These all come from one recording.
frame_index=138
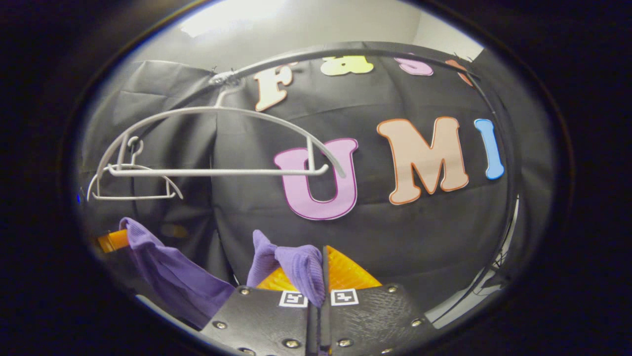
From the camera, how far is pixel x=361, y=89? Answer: About 49.0 cm from the camera.
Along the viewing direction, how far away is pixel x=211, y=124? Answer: It's roughly 58.2 cm from the lens.
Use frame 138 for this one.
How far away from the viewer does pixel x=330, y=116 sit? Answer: Roughly 51.3 cm.
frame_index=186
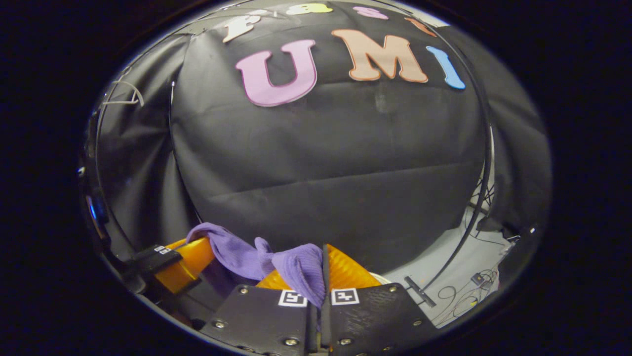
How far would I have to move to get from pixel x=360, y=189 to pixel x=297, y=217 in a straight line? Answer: It comes to 23.0 cm.
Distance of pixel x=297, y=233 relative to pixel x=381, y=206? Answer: 30.8 cm or so.
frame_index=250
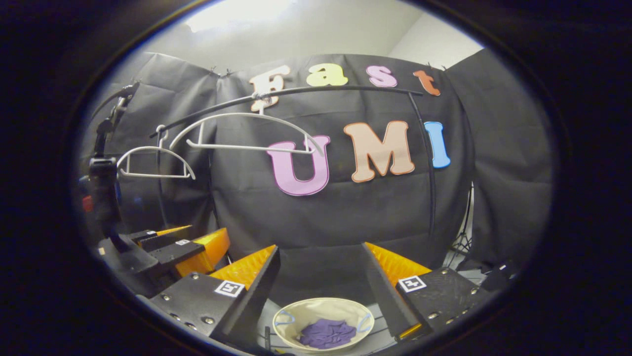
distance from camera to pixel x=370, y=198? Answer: Pixel x=370, y=198 sits about 69.6 cm away.
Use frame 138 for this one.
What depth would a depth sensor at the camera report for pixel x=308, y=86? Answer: Approximately 55.0 cm.
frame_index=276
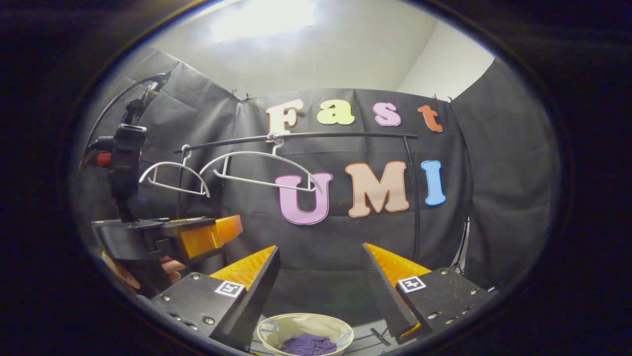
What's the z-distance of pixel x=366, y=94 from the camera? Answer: Somewhere near 97.8 cm.
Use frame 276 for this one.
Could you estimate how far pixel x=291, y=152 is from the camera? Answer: Maybe 87.9 cm.
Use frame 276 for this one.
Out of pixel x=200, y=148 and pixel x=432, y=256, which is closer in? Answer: It looks like pixel x=200, y=148 is nearer.
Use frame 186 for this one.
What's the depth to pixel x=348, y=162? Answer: Close to 46.8 cm.
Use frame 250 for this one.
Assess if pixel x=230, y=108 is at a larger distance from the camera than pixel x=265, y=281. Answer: Yes.
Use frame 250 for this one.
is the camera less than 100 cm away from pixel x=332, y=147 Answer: Yes.
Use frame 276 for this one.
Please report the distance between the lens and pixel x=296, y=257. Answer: 71.5 cm from the camera.
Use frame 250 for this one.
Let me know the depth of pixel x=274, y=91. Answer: 35.0 cm, roughly.
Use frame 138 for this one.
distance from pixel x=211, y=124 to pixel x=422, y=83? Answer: Around 97.8 cm, point to point.
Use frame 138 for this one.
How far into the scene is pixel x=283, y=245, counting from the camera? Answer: Estimated at 51.6 cm.
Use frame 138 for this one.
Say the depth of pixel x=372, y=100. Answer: It's roughly 47.4 cm from the lens.
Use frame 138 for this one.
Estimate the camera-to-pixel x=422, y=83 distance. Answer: Close to 42.6 cm.
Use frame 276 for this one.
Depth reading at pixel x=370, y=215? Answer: Approximately 75.2 cm.
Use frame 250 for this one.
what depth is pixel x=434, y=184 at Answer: 38.0 cm.
